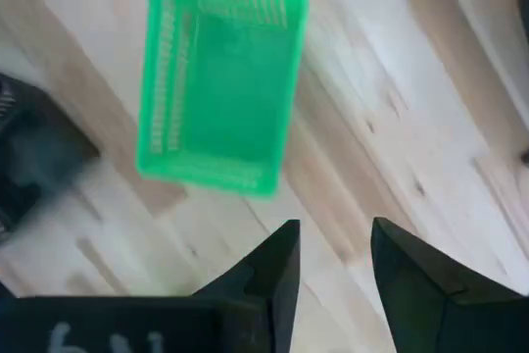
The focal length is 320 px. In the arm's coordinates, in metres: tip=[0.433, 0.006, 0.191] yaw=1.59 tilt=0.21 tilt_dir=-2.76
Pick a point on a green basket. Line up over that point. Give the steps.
Green basket: at (226, 43)
Spot straight below the gripper: (334, 165)
Offset right in the image ~ -0.096 m
Offset up in the image ~ 0.109 m
Image right, in the arm's axes = (cos(yaw), sin(yaw)) = (cos(1.59), sin(1.59)) = (-0.019, 1.000)
Image up, in the arm's axes = (-sin(yaw), cos(yaw)) = (-1.000, -0.019)
Move = offset right * image right + offset up * image up = -0.096 * (-0.019, 1.000) + 0.109 * (-1.000, -0.019) = (-0.107, -0.098) m
New position = tip + move = (0.433, 0.006) + (-0.107, -0.098) = (0.326, -0.092) m
Length of the move = sqrt((-0.107)**2 + (-0.098)**2) = 0.145 m
Lined up already (within 0.02 m)? 0.145 >= 0.02, so no
